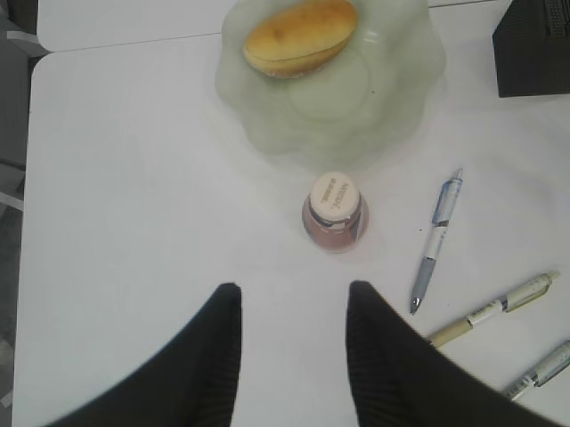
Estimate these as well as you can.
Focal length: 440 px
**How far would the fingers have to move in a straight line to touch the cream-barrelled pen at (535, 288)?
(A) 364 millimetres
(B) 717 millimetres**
A

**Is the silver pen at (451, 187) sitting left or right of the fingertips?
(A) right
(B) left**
A

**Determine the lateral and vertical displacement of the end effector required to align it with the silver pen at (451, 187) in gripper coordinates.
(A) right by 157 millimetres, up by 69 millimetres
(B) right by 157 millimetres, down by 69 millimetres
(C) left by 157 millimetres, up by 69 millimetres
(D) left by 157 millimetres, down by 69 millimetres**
B

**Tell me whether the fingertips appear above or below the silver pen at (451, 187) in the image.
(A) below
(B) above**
A

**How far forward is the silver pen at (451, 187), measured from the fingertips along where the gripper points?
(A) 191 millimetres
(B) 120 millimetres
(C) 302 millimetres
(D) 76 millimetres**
C

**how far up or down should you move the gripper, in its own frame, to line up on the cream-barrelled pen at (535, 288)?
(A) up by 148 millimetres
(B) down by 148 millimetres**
B

